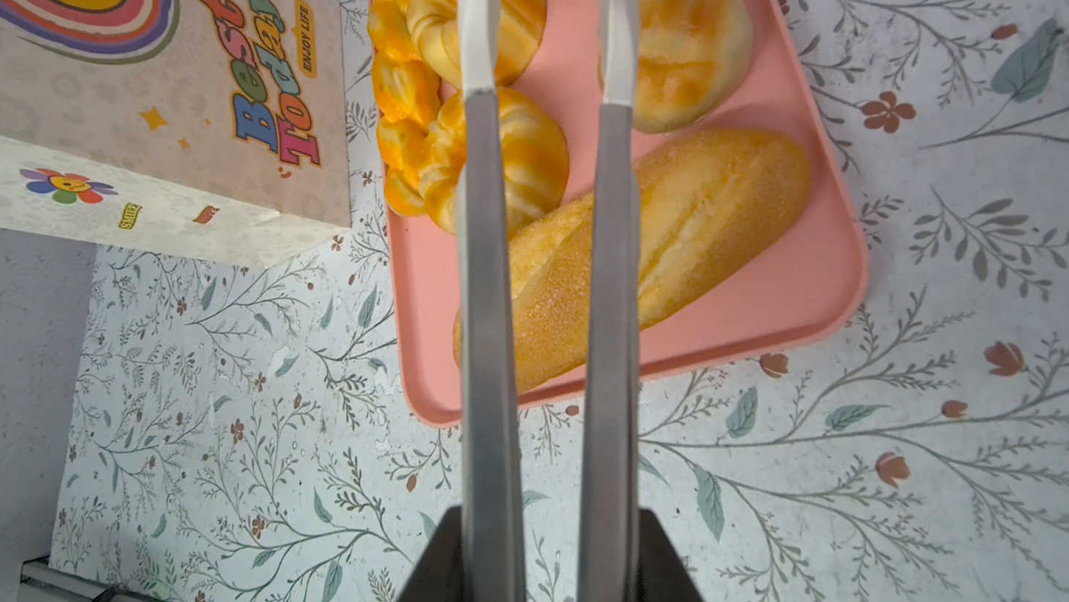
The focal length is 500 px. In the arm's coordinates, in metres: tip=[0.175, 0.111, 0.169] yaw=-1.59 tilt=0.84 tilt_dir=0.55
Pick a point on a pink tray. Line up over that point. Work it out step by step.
Pink tray: at (790, 298)
Going straight down, the gripper lands at: (547, 537)
Error right in the picture ≈ 0.034 m
Error up in the picture ≈ 0.059 m
Picture right, in the arm's axes = (cos(yaw), sin(yaw)) = (cos(-1.59), sin(-1.59)) = (-0.019, -1.000)
Picture up, in the arm's axes = (-sin(yaw), cos(yaw)) = (1.000, -0.019)
Move = error right × picture right + error up × picture up = 0.034 × (-0.019, -1.000) + 0.059 × (1.000, -0.019) = (0.058, -0.035) m
New position = tip + move = (0.175, 0.111) + (0.058, -0.035) = (0.233, 0.076) m
Distance to move = √(0.058² + (-0.035)²) = 0.068 m
Lined up already (within 0.02 m)? 0.068 ≥ 0.02, so no
